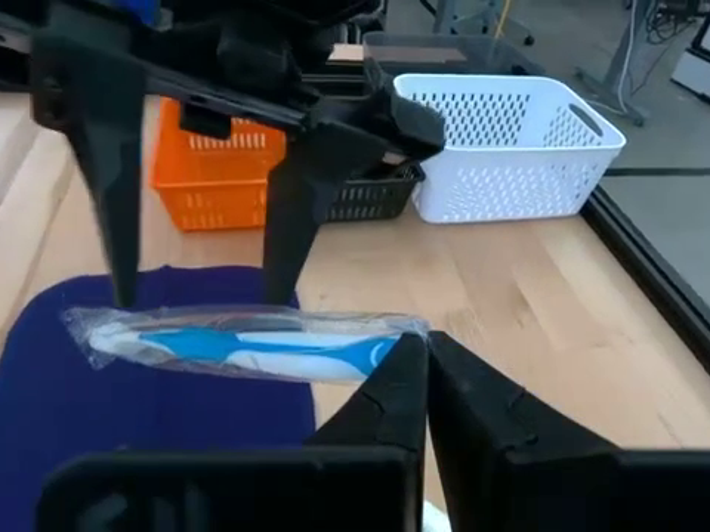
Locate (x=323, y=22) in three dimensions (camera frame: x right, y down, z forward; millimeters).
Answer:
(-11, -87, 171)

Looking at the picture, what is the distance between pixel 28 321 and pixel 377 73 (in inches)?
15.12

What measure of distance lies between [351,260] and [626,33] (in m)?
2.984

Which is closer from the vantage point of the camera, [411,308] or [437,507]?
[437,507]

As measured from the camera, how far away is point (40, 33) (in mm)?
135

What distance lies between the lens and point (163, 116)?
1.433ft

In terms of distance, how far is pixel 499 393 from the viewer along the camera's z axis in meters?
0.072

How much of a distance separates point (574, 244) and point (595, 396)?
0.553ft

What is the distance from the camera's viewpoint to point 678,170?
91.63 inches

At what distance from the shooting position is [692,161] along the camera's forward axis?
240.6 cm

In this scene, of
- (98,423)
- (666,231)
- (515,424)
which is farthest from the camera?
(666,231)

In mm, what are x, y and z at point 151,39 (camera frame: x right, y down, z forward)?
(-67, -75, 160)

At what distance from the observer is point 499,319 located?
36.6cm

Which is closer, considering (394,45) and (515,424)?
(515,424)

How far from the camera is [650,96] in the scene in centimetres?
297.2

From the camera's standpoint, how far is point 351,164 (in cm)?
18.7

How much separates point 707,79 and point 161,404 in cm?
379.2

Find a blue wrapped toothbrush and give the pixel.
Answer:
[247, 348]
